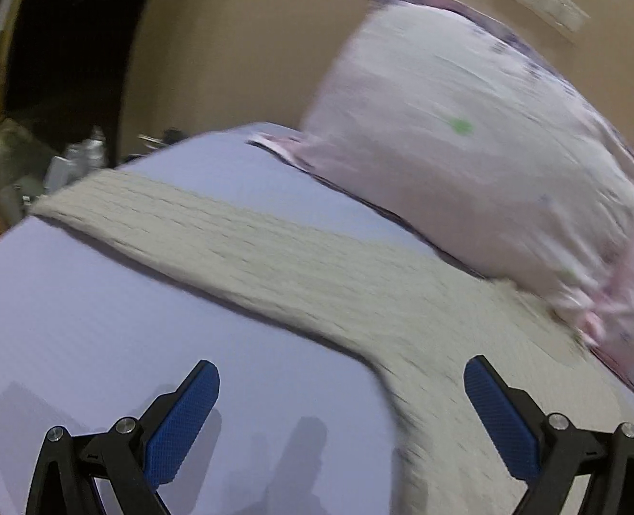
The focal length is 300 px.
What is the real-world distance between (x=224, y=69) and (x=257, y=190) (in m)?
0.433

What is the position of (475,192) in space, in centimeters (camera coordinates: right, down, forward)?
(18.1, -7.8, 30.1)

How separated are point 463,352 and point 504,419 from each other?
164 mm

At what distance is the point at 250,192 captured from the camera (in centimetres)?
28.8

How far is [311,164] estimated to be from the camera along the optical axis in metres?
0.364

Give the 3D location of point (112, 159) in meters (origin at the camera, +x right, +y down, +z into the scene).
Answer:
(-0.475, -0.233, 0.537)

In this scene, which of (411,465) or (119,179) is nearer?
(411,465)

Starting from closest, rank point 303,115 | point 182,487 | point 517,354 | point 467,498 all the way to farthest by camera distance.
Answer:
point 182,487, point 467,498, point 517,354, point 303,115

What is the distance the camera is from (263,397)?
136 mm

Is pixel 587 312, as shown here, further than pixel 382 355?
Yes

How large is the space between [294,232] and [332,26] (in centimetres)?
44.1

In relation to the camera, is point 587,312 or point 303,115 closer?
point 587,312

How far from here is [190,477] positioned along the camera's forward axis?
0.091 m

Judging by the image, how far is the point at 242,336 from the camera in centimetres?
15.9

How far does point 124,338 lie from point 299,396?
0.323ft

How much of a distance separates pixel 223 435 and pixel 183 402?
52 millimetres

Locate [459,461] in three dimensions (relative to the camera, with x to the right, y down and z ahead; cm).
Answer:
(8.6, 12.5, 13.4)

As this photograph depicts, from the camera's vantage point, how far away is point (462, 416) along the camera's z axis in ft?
0.533

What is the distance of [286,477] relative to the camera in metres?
0.108

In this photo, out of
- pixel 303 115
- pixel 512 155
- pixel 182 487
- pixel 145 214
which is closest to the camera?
pixel 182 487

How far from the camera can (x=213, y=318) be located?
16.0 centimetres

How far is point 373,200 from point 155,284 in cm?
26.4

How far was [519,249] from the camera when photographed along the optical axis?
307mm
